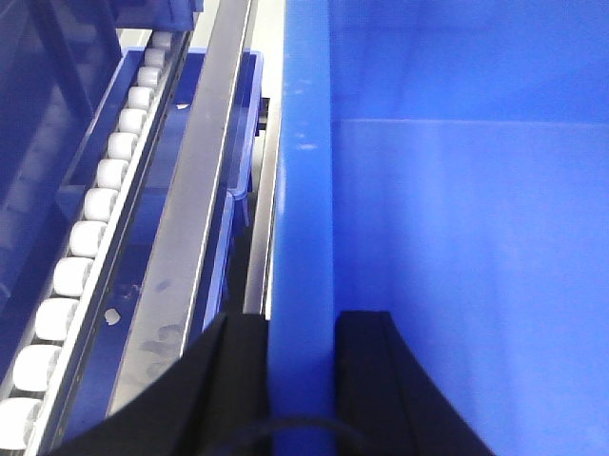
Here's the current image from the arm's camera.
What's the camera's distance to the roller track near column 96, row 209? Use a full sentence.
The distance from the camera to the roller track near column 96, row 209 is 38.2 cm.
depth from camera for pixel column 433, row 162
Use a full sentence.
The distance from the camera to pixel column 433, row 162 is 30.5 cm.
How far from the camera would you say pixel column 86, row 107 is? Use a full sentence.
In this image, the depth of pixel column 86, row 107 is roughly 45.0 cm.
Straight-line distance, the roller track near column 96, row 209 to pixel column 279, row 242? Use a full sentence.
The segment joining the roller track near column 96, row 209 and pixel column 279, row 242 has a length of 31.3 cm.
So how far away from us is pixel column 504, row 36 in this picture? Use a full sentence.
From the lens, pixel column 504, row 36 is about 27.8 cm away.
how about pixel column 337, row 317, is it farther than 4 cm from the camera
yes
